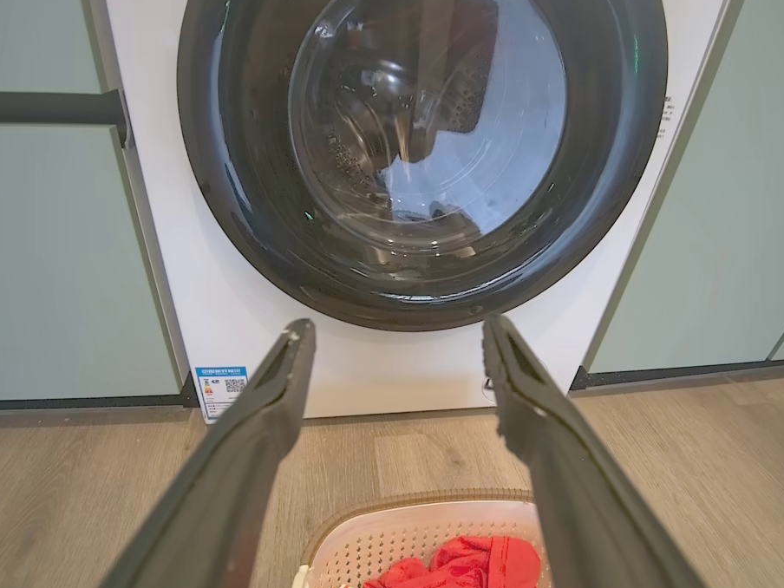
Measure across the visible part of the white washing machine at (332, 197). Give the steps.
Actual size ≈ 60.8 cm
Opposite edges: (138, 197), (650, 197)
Size in pixels = 650 - 138 = 512 px
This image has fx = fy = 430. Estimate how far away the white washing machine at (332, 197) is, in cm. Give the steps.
Distance = focal length × actual size / size in pixels = 430 × 60.8 / 512 = 51.1 cm
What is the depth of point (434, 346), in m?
0.615
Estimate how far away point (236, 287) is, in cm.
51.1
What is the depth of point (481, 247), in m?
0.522
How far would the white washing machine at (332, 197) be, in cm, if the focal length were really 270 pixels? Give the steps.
Distance = focal length × actual size / size in pixels = 270 × 60.8 / 512 = 32.1 cm
